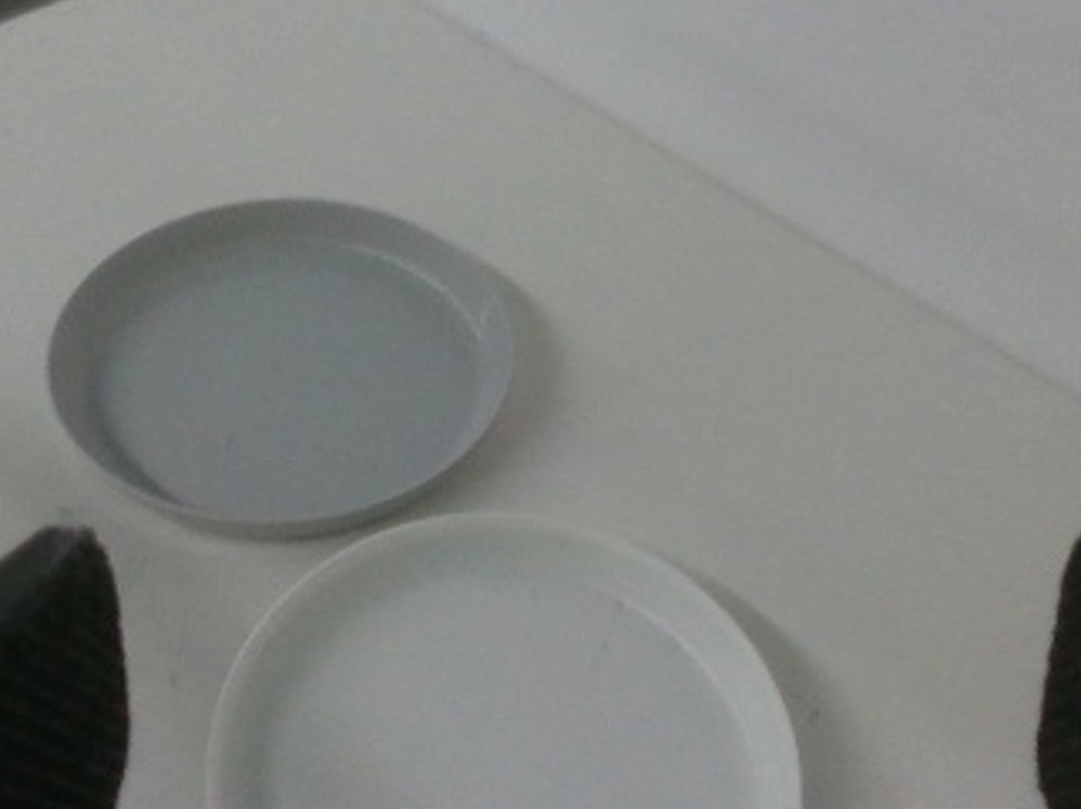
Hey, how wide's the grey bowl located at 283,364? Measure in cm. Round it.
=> 19 cm
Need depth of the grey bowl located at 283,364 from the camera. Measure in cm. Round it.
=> 62 cm
